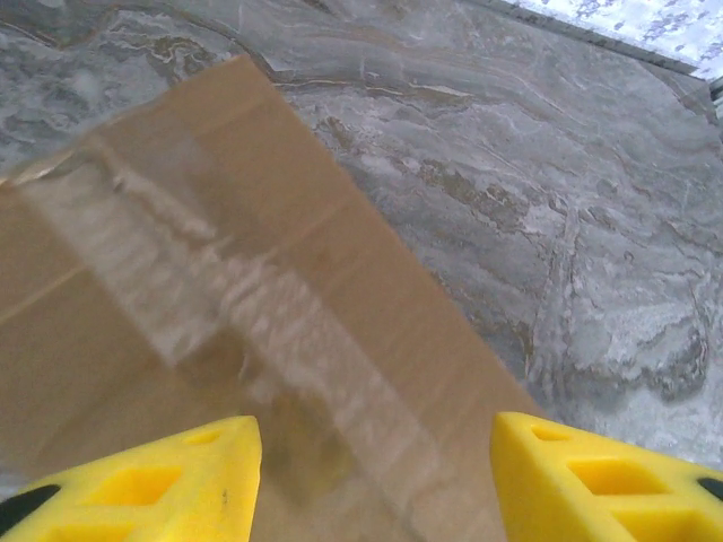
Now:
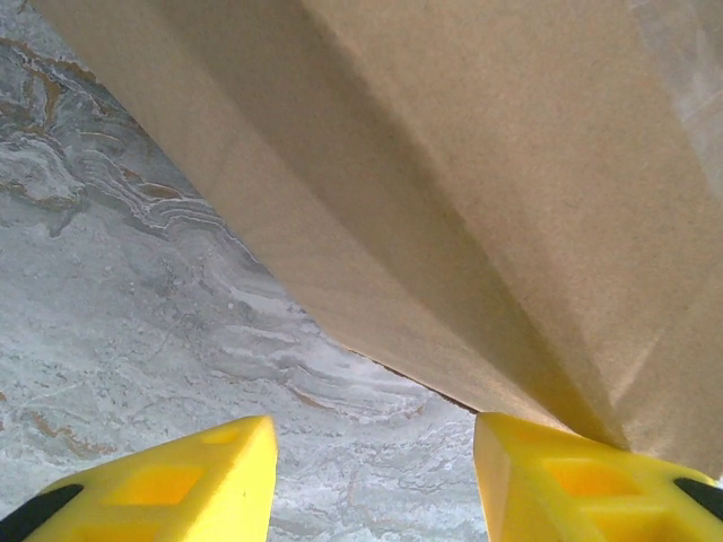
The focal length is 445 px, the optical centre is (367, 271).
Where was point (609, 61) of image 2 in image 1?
out of view
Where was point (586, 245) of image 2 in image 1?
out of view
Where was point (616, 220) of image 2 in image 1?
out of view
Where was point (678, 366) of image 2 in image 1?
out of view
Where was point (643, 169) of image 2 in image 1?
out of view
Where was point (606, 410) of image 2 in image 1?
out of view
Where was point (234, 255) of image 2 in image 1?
hidden
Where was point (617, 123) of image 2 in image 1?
out of view
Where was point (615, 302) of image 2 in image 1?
out of view
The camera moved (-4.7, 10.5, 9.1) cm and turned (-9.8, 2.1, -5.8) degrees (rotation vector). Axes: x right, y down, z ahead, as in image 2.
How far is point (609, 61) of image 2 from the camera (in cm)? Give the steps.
Same point in image 1: out of view, so can't triangulate
Estimated depth ≈ 6.0 cm
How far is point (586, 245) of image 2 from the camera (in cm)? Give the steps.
Same point in image 1: out of view, so can't triangulate
Estimated depth ≈ 6.3 cm
